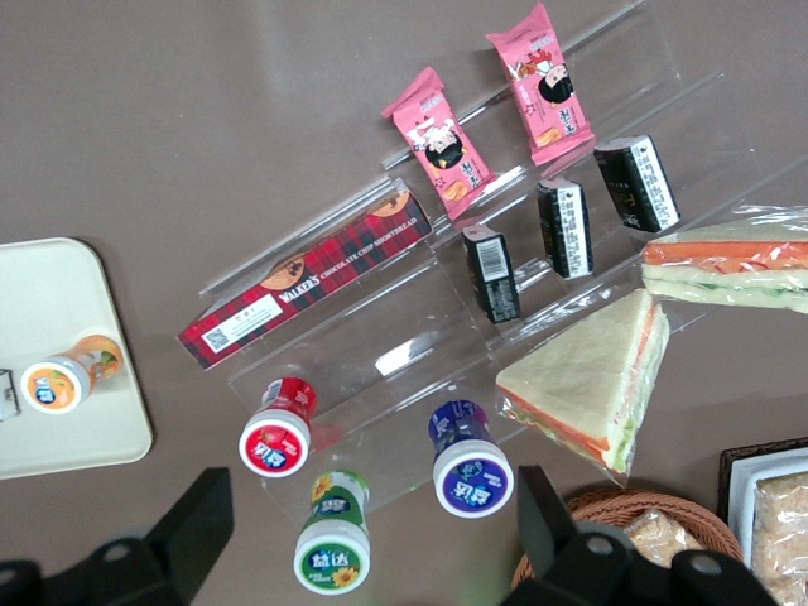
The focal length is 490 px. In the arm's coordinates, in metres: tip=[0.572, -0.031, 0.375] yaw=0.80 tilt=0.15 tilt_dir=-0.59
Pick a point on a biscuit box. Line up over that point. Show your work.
Biscuit box: pixel (309, 283)
Going straight down, the gripper lands at: (391, 260)
Error right in the image ≈ -0.069 m
Error up in the image ≈ 0.000 m
Image right, in the arm's axes = (cos(yaw), sin(yaw)) = (cos(0.80), sin(0.80)) = (0.697, 0.717)
Image up, in the arm's axes = (-sin(yaw), cos(yaw)) = (-0.717, 0.697)
Move = error right × image right + error up × image up = -0.069 × (0.697, 0.717) + 0.000 × (-0.717, 0.697) = (-0.048, -0.049) m
Goal = tip + move = (0.572, -0.031) + (-0.048, -0.049) = (0.524, -0.080) m
Length of the move = √((-0.048)² + (-0.049)²) = 0.069 m
Lined up before the move (within 0.02 m)? 0.069 ≥ 0.02, so no
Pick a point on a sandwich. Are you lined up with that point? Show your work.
Sandwich: pixel (727, 268)
Going straight down, the gripper lands at: (391, 260)
Error right in the image ≈ 0.236 m
Error up in the image ≈ 0.023 m
Image right, in the arm's axes = (cos(yaw), sin(yaw)) = (cos(0.80), sin(0.80)) = (0.697, 0.717)
Image up, in the arm's axes = (-sin(yaw), cos(yaw)) = (-0.717, 0.697)
Move = error right × image right + error up × image up = 0.236 × (0.697, 0.717) + 0.023 × (-0.717, 0.697) = (0.148, 0.185) m
Goal = tip + move = (0.572, -0.031) + (0.148, 0.185) = (0.720, 0.154) m
Length of the move = √(0.148² + 0.185²) = 0.237 m
Lined up (within 0.02 m)? 0.237 ≥ 0.02, so no
